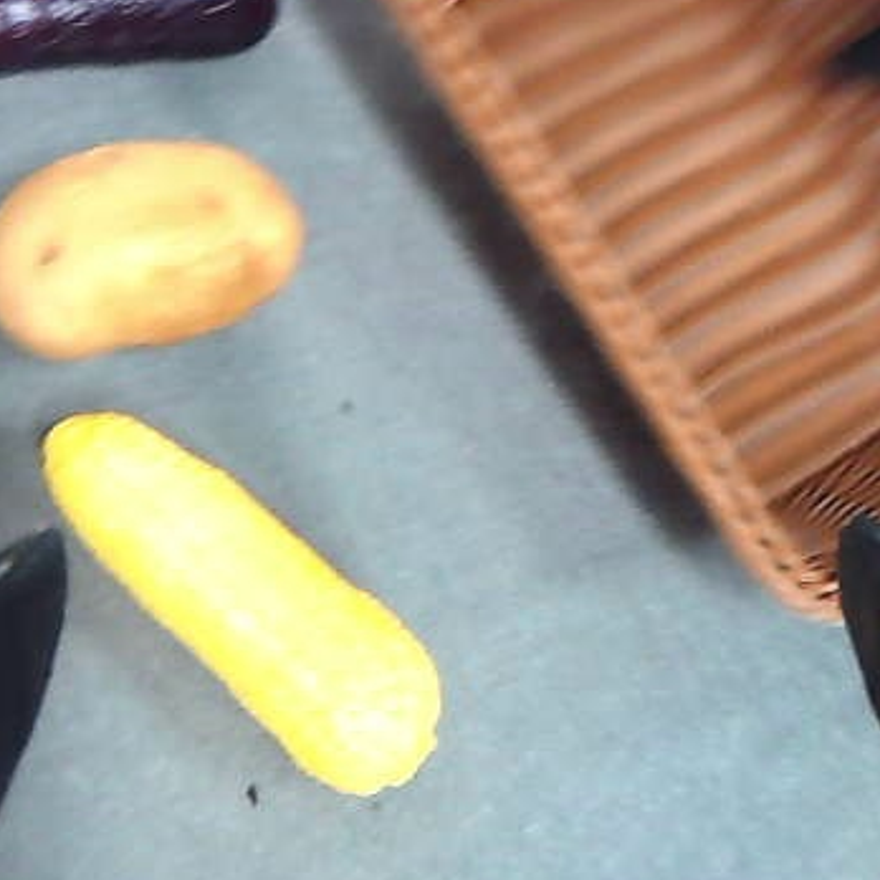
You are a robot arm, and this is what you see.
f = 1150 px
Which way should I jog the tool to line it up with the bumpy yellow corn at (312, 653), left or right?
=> left
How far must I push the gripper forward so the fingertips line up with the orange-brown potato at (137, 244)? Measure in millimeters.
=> 195
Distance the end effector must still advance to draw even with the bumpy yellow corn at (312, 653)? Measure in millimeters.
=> 135
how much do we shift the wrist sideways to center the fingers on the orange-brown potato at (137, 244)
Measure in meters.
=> left 0.089
